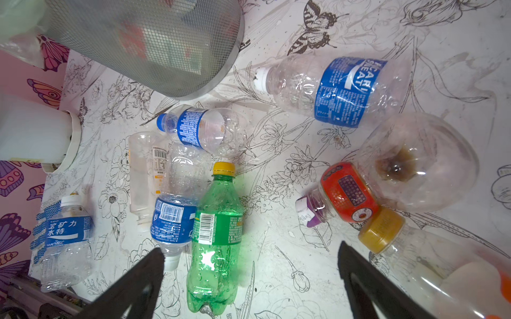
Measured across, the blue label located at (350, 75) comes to five centimetres.
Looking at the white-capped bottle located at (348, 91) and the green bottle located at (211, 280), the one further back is the green bottle.
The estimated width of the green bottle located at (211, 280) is six centimetres.
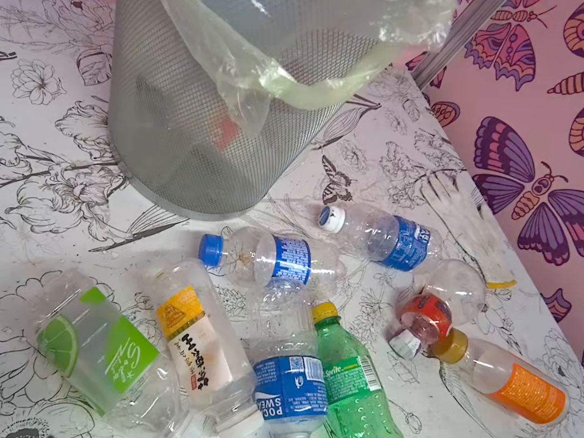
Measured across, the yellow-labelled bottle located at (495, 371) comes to six centimetres.
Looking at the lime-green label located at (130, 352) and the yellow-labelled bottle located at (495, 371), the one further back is the yellow-labelled bottle.
